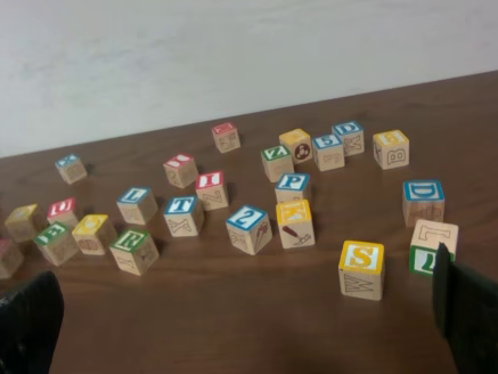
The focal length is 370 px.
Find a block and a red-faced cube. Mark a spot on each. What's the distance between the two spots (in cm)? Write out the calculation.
Block: pixel (361, 267), depth ~ 26.8 cm
Red-faced cube: pixel (212, 192), depth ~ 40.4 cm
Difference across the image ~ 12.8 cm
Depth difference = 40.4 - 26.8 = 13.6 cm
Straight-line distance = sqrt(difference across the image**2 + depth difference**2) = sqrt(12.8**2 + 13.6**2) = 18.7 cm
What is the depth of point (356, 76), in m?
0.587
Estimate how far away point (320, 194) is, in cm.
40.1
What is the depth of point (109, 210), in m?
0.462
